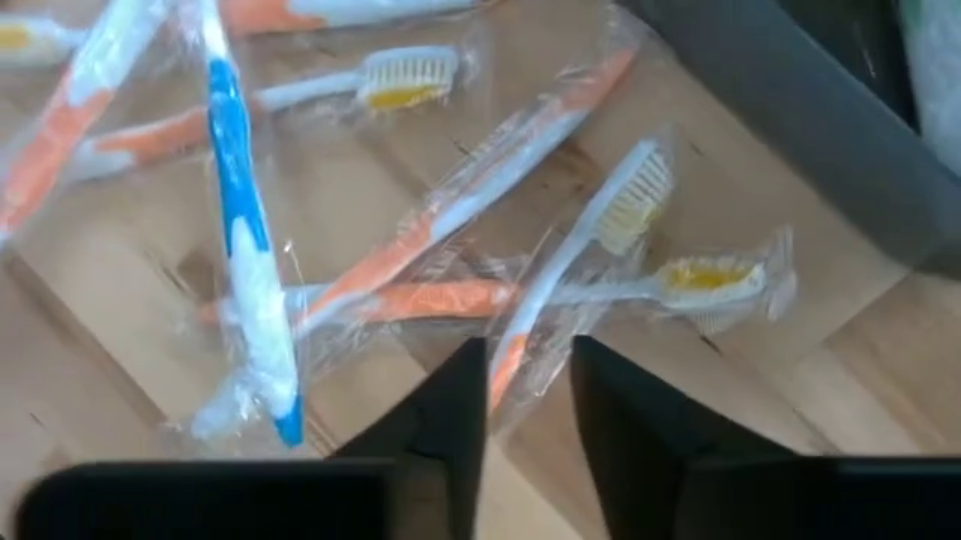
Which way should the gripper move sideways to back away from the blue toothbrush located at (x=248, y=270), right or left, from the camera's view?
[A] left [B] right
B
If a hook dragged the blue toothbrush located at (x=248, y=270) horizontally until it reached the nearer side edge of the picture, would it move left or right?
[A] left [B] right
A
